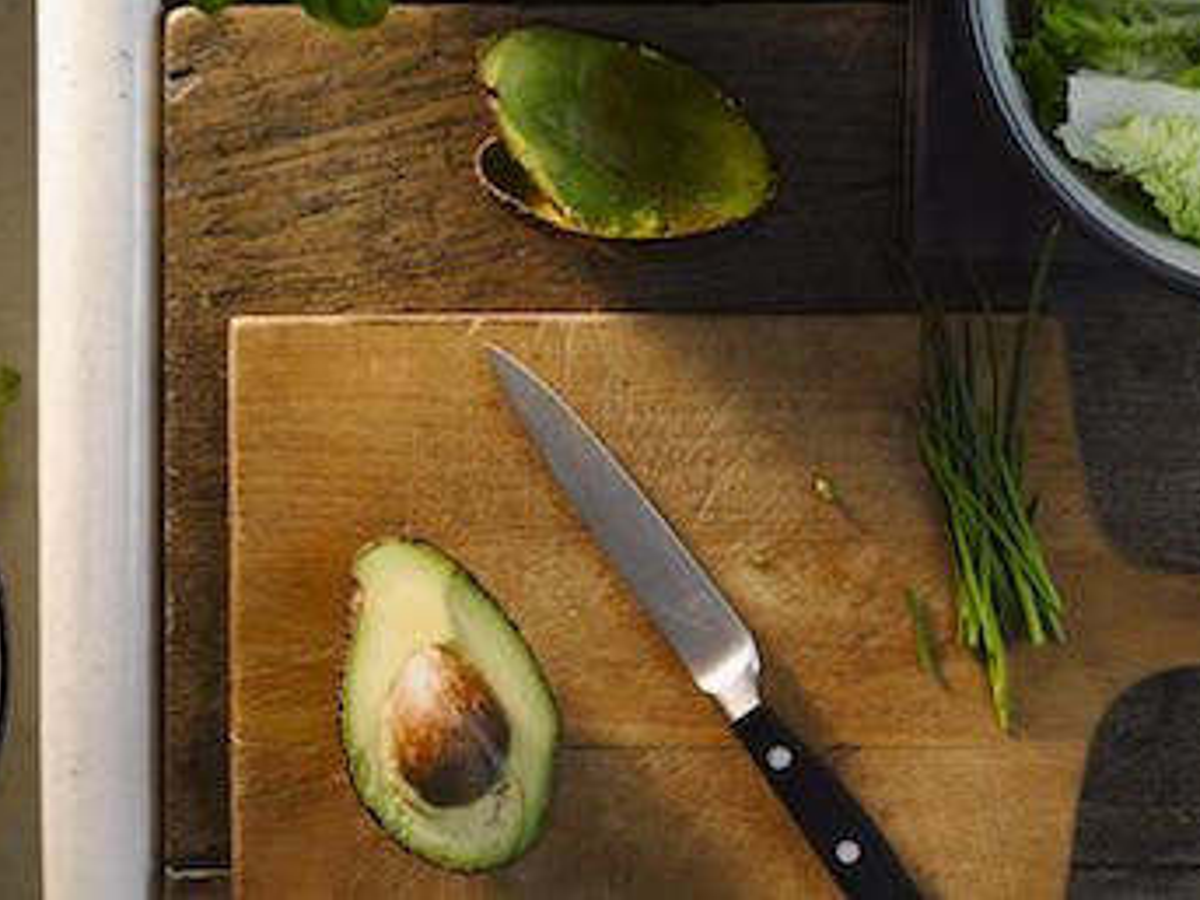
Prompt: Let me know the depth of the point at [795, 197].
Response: 1.25 m

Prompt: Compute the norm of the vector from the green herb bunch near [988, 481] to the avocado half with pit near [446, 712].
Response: 0.20 m

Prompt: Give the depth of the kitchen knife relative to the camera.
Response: 1.23 m

